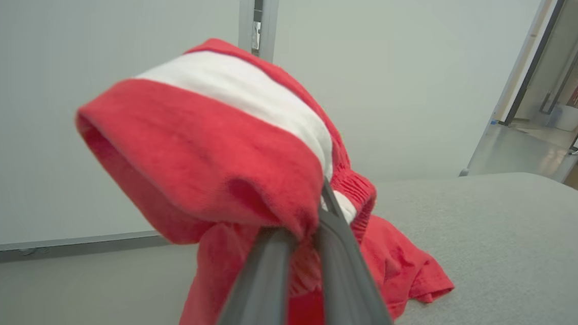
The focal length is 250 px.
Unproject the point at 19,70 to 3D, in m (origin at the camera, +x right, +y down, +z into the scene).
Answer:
(-0.538, -0.183, 0.479)

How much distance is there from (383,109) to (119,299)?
0.905 m

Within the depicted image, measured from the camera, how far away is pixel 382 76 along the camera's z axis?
29.88 inches

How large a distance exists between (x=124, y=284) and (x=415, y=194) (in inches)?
29.00

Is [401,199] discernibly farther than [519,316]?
Yes

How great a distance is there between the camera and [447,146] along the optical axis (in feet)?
3.332

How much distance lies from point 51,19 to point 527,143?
13.974ft

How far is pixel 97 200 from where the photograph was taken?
656 mm

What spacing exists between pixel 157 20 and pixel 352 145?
63.7 centimetres

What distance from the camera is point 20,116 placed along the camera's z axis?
51.6cm

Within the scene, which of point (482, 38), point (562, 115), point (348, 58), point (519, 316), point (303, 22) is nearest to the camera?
point (519, 316)

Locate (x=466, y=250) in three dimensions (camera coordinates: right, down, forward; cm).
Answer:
(28.8, 14.4, 39.6)

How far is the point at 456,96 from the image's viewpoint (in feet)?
2.940

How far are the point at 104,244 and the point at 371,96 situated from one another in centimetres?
91.6

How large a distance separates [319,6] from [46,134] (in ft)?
2.292

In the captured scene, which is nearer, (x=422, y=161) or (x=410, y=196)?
(x=410, y=196)

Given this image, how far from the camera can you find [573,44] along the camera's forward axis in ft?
9.784

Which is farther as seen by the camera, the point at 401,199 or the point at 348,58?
the point at 348,58

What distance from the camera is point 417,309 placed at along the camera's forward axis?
0.958 ft

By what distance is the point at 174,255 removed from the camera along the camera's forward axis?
74.0 centimetres

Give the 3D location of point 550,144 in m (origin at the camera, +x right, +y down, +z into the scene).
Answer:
(3.441, -0.236, 3.074)

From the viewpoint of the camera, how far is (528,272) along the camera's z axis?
371 millimetres

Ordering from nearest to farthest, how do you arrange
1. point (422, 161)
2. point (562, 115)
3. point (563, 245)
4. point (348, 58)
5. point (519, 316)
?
1. point (519, 316)
2. point (563, 245)
3. point (348, 58)
4. point (422, 161)
5. point (562, 115)
